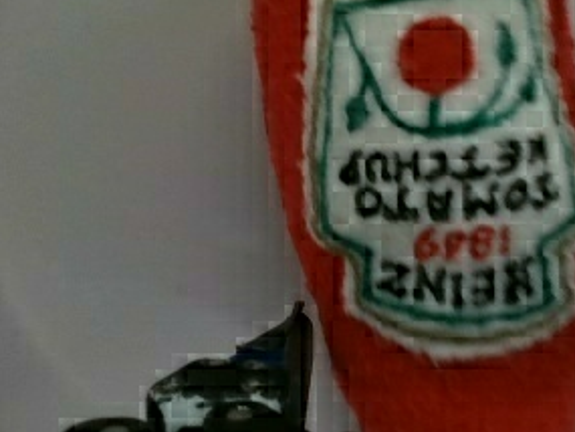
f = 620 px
The ketchup at column 432, row 184 nearer to the lens than the spot at pixel column 9, row 152? Write 1 for yes and 0 for no. 1
Guess how far the spot at pixel column 77, row 334 is from the lens. [inches] Just the number. 7.1
Depth to the spot at pixel column 493, row 212, please. [inches] Just the number. 5.3
The ketchup at column 432, row 184 from the spot at pixel column 71, row 241, distance? [inches] Just the number. 4.2
Checking: how far is the spot at pixel column 9, row 152 from the spot at pixel column 372, row 212? [inches] Just the number. 4.3
What's the depth of the spot at pixel column 372, row 212 in this frame? [inches] Just the number. 5.4
